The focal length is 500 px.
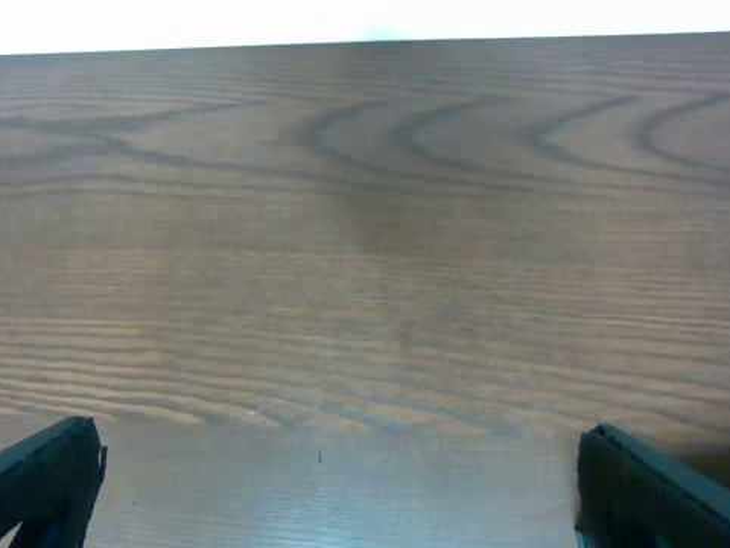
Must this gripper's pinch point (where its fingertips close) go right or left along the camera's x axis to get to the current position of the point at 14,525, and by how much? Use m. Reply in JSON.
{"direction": "left", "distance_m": 0.047}

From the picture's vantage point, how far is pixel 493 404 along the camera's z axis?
38.3 centimetres

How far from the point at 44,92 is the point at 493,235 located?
1.523 ft

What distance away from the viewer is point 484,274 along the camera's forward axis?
41.1 centimetres

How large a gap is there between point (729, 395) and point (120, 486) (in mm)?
471

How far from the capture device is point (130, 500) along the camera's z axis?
0.38 m

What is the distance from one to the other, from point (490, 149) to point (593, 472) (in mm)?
383

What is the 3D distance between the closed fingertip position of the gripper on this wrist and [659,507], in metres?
0.05

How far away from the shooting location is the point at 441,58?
0.47 metres

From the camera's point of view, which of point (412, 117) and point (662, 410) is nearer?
point (662, 410)

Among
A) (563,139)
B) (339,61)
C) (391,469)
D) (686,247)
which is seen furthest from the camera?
(339,61)

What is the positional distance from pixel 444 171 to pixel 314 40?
0.607ft

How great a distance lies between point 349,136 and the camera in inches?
17.77

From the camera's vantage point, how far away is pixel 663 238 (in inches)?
16.18

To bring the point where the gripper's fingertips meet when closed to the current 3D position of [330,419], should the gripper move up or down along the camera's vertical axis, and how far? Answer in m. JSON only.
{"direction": "down", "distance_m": 0.080}

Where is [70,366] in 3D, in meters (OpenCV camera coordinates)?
(-0.251, 0.078, 0.407)

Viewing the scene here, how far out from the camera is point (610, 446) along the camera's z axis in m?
0.09

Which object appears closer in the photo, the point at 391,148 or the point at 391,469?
the point at 391,469

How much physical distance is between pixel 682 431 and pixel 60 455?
417mm

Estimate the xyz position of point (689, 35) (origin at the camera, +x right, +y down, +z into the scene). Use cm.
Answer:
(29.5, -21.7, 45.9)

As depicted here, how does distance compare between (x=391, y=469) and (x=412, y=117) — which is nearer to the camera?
(x=391, y=469)

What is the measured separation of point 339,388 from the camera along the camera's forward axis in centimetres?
39.2

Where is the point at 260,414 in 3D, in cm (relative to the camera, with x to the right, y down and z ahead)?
(-8.3, 11.2, 38.9)

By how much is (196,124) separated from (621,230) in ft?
1.28

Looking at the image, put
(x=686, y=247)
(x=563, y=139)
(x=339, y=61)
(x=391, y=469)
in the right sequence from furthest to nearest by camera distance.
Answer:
1. (x=339, y=61)
2. (x=563, y=139)
3. (x=686, y=247)
4. (x=391, y=469)

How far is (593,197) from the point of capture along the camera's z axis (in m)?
0.42

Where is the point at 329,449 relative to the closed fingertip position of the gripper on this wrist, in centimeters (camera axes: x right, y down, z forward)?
(-2.3, 10.2, 28.5)
